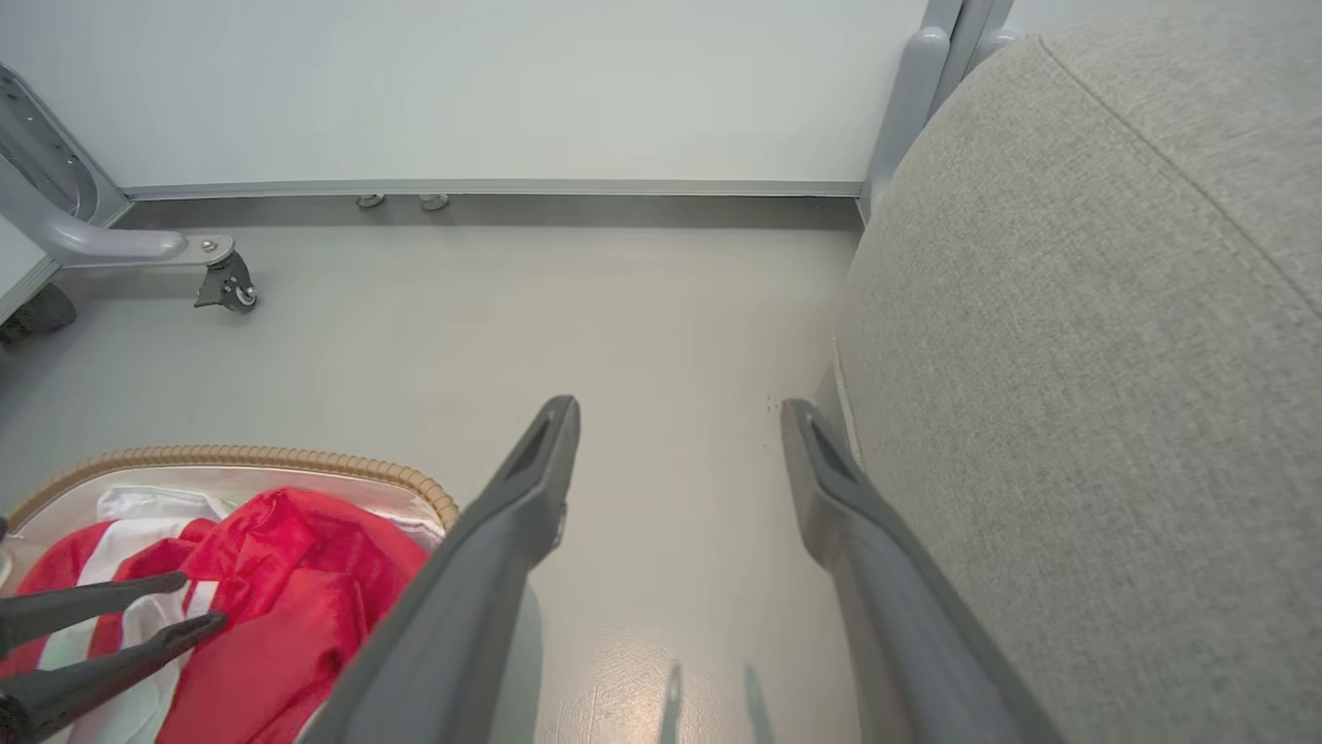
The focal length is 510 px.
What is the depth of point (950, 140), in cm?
24.5
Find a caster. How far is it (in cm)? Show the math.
Position in the image: (227, 290)
Opposite edges: (225, 307), (234, 251)
Span in pixels = √((234 - 225)² + (307 - 251)²) = 57 px
Actual span ≈ 6.3 cm
Depth = focal length · actual span / span in pixels = 510 · 6.3 / 57 = 56.4 cm
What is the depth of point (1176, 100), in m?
0.161
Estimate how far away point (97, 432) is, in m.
0.485
